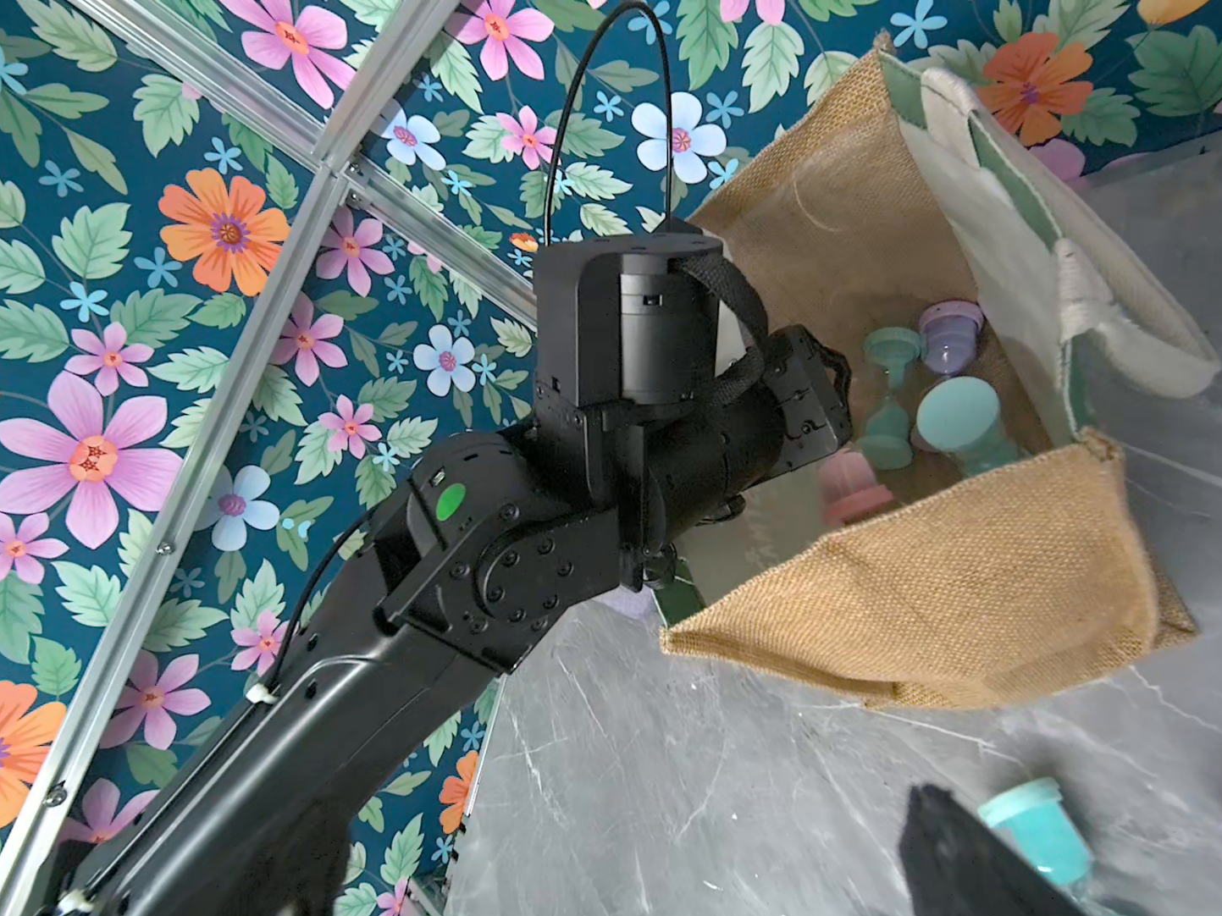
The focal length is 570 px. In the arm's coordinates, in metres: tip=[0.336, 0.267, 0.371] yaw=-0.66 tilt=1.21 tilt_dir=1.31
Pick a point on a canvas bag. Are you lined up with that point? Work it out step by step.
Canvas bag: at (991, 594)
Going straight down, the gripper lands at: (1076, 874)
Gap right in the image ≈ 0.029 m, ignoring height (the point only appears left of the landing spot because of the viewpoint)
Gap up in the image ≈ 0.095 m
Image right, in the arm's axes = (cos(yaw), sin(yaw)) = (cos(-0.66), sin(-0.66)) = (0.790, -0.613)
Image up, in the arm's axes = (-sin(yaw), cos(yaw)) = (0.613, 0.790)
Move = gap right × image right + gap up × image up = 0.029 × (0.790, -0.613) + 0.095 × (0.613, 0.790) = (0.081, 0.057) m
New position = tip + move = (0.336, 0.267) + (0.081, 0.057) = (0.417, 0.324) m
Length of the move = √(0.081² + 0.057²) = 0.099 m
Lined up (within 0.02 m)? 0.099 ≥ 0.02, so no
